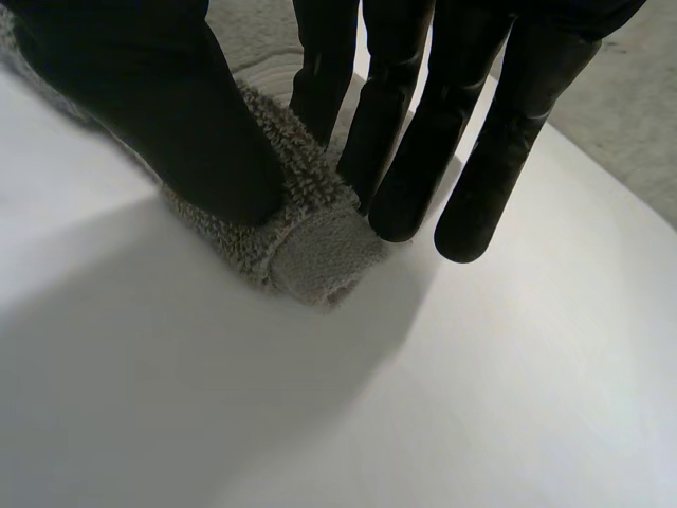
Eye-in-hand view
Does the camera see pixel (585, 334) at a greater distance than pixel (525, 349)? Yep
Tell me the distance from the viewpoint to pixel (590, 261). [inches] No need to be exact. 13
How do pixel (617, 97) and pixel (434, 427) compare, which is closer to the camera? pixel (434, 427)
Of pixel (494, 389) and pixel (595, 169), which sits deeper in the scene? pixel (595, 169)
